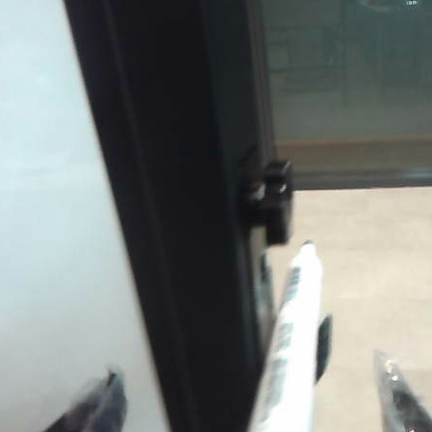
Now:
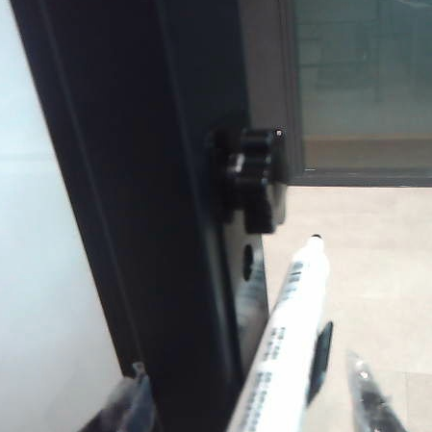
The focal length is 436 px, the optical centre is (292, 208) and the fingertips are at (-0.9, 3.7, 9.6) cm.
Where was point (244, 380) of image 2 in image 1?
[262, 366]
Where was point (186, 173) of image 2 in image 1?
[226, 201]
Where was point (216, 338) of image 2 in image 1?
[244, 329]
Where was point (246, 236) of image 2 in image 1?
[264, 248]
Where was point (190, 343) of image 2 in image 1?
[224, 335]
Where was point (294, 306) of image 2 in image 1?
[297, 304]
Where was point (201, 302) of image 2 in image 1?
[233, 302]
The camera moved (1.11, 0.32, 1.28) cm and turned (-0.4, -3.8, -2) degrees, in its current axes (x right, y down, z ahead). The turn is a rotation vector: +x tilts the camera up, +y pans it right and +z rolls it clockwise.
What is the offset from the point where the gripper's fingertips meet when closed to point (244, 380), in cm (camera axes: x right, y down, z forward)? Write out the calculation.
Same point in image 1: (262, 366)
Lens distortion: small
Corrected for the turn = (262, 366) rotated by (0.4, 3.8, 2) degrees = (286, 362)
Parallax in x = 286 - 244 = 42 px
Pixels from centre = 286 - 292 = -6 px
Depth = (focal length × move right - pixels from centre × move ahead) / parallax = (436 × 1.11 - (-6) × 1.28) / 42 = (483.96 - (-7.68)) / 42 = 491.64 / 42 = 11.7 cm
Right of the camera = (x - centre x) × depth / focal length = (244 - 292) × 11.7 / 436 = -1.3 cm
Down from the camera = (y - centre y) × depth / focal length = (380 - 208) × 11.7 / 436 = 4.6 cm
Offset = (right, down, depth) - fingertips = (-1.3, 4.6, 11.7) - (-0.9, 3.7, 9.6) = (-0.4, 0.9, 2.1) cm
Is that point where the fingertips would close? no
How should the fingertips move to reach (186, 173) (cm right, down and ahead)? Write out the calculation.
Same point in image 1: (226, 201)
Lens distortion: small
Corrected for the turn = (226, 201) rotated by (0.4, 3.8, 2) degrees = (256, 196)
Parallax in x = 256 - 186 = 70 px
Pixels from centre = 256 - 292 = -36 px
Depth = (focal length × move right - pixels from centre × move ahead) / parallax = (436 × 1.11 - (-36) × 1.28) / 70 = (483.96 - (-46.08)) / 70 = 530.04 / 70 = 7.6 cm
Right of the camera = (x - centre x) × depth / focal length = (186 - 292) × 7.6 / 436 = -1.8 cm
Down from the camera = (y - centre y) × depth / focal length = (173 - 208) × 7.6 / 436 = -0.6 cm
Offset = (right, down, depth) - fingertips = (-1.8, -0.6, 7.6) - (-0.9, 3.7, 9.6) = (-0.9, -4.3, -2.0) cm
Is that point where the fingertips would close? no
